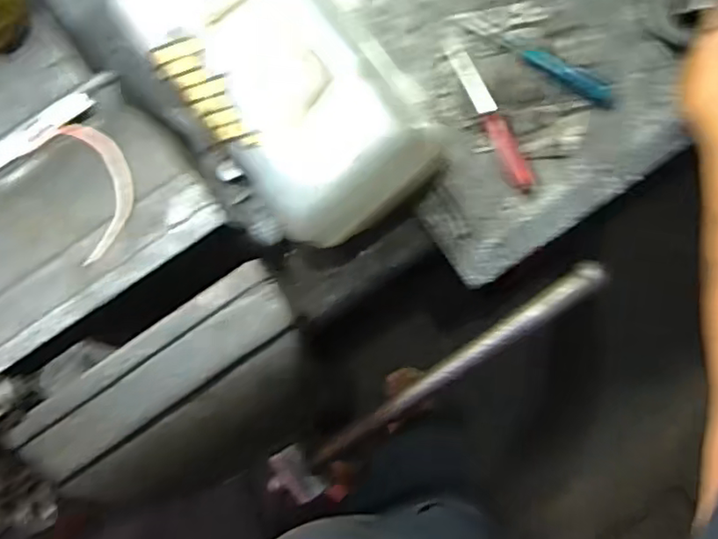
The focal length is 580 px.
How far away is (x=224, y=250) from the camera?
63.1 cm

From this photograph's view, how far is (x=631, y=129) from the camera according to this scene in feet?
2.015

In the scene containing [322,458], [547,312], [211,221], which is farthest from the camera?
[322,458]

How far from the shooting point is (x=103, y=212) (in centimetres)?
41.3

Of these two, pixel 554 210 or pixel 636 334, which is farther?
pixel 636 334

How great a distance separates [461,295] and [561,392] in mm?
357

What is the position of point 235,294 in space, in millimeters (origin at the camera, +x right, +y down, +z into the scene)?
(-78, 17, 388)

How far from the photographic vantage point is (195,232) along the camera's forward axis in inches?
15.59

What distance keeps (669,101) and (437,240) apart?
296 millimetres

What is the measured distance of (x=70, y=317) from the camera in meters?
0.400

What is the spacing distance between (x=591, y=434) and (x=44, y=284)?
51.62 inches

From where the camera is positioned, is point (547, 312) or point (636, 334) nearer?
point (547, 312)

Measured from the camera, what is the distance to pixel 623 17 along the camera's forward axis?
0.623m

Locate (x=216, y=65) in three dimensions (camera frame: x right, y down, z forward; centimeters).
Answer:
(-11.1, -16.3, 48.8)

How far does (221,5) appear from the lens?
48.6cm

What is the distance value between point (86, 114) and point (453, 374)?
36.0 cm

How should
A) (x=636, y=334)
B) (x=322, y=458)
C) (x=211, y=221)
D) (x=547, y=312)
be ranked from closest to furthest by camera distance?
(x=211, y=221) < (x=547, y=312) < (x=322, y=458) < (x=636, y=334)

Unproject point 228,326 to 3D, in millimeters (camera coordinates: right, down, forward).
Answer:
(-84, 38, 390)

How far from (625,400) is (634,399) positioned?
0.024 metres

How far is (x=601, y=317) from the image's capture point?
133.9 centimetres

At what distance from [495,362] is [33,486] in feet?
3.782

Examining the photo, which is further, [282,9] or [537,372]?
[537,372]

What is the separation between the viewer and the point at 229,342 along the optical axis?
1.269ft
